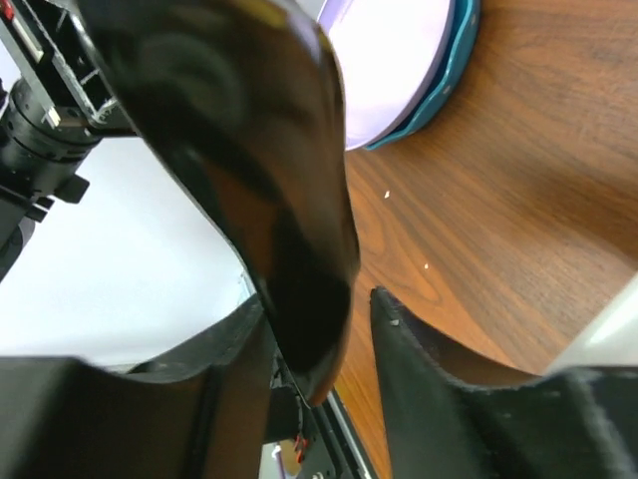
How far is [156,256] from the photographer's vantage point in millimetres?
627

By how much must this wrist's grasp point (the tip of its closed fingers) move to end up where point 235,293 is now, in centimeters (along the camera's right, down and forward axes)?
(-17.0, 7.2, 58.9)

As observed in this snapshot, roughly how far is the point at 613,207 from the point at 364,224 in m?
0.233

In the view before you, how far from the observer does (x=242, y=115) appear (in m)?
0.076

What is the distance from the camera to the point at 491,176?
0.283m

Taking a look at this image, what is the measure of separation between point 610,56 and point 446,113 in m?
0.121

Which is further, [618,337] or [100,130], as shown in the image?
[100,130]

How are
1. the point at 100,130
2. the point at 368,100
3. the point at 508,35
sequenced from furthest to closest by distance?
the point at 368,100 → the point at 508,35 → the point at 100,130

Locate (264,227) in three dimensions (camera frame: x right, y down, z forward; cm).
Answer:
(-1.4, -0.4, 9.1)

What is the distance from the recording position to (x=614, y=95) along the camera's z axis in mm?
218

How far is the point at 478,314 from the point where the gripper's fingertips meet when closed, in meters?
0.180

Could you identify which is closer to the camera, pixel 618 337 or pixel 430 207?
pixel 618 337

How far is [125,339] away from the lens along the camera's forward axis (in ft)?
2.295

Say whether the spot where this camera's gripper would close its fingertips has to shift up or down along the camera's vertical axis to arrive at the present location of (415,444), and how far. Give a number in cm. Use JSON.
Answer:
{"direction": "down", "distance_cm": 1.9}

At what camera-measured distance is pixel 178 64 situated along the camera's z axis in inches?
2.67

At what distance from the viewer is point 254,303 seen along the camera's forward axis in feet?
0.387

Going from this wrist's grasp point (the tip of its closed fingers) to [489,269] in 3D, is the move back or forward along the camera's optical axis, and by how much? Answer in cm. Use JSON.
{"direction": "forward", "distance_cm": 13.1}

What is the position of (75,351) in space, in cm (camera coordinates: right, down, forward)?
(-43.4, 18.3, 66.9)

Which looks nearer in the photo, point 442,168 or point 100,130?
point 100,130

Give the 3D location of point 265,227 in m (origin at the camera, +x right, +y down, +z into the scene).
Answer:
(-0.014, -0.004, 0.092)

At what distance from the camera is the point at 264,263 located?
0.099m

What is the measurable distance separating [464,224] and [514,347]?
97 mm

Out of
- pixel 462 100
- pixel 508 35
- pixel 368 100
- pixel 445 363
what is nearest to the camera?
pixel 445 363

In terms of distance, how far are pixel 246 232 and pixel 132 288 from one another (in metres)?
0.637

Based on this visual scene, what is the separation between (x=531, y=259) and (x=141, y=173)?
0.496 m

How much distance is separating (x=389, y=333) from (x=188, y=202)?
0.549 metres

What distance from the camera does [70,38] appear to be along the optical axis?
229 millimetres
